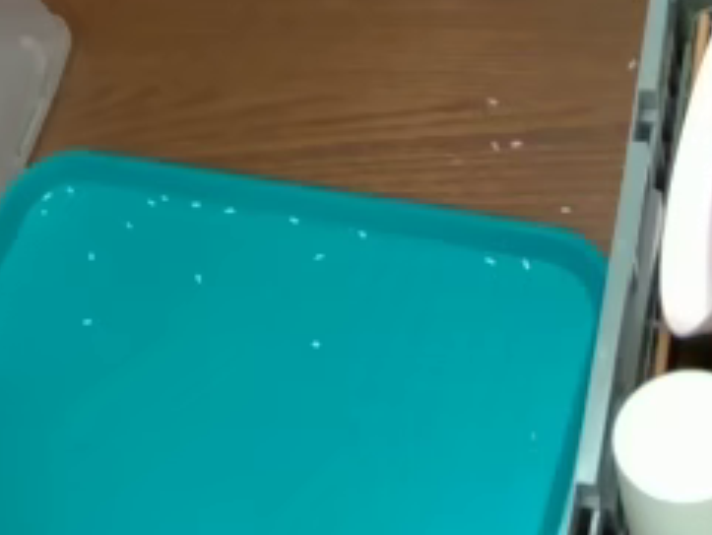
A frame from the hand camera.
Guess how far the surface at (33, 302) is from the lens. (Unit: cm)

62.1 centimetres

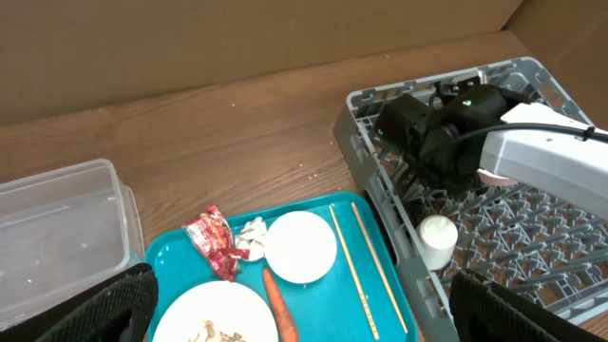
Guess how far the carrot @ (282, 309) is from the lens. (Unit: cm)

49.2 centimetres

